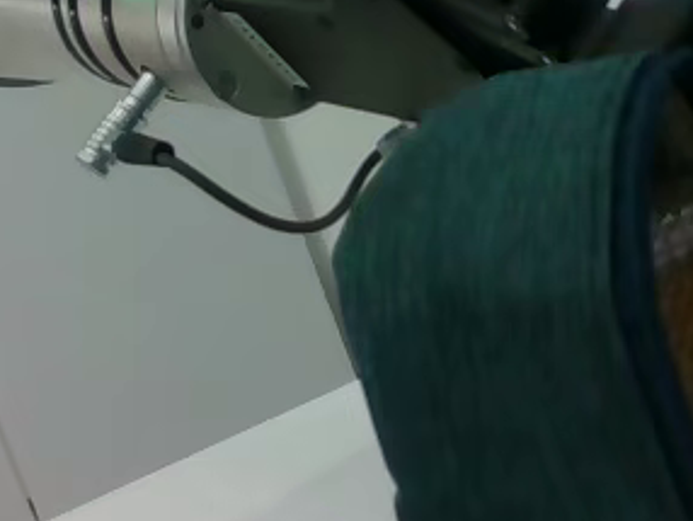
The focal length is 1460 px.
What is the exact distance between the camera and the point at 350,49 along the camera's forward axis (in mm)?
346

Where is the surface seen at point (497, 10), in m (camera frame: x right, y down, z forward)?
(0.030, -0.049, 0.287)

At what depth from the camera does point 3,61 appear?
0.505 metres

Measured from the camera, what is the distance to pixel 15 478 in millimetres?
1332

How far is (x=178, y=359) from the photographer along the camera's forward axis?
1.372m

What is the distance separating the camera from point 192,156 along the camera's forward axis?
4.480 feet

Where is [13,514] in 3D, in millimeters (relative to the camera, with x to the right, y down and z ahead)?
(-298, 227, 1333)

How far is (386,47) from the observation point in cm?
33.2

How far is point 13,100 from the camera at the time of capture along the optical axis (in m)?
1.313

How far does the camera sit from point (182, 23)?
0.386 meters

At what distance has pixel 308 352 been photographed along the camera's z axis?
141.1 centimetres

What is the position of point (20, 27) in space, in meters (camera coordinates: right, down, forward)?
(-0.107, -0.077, 0.481)
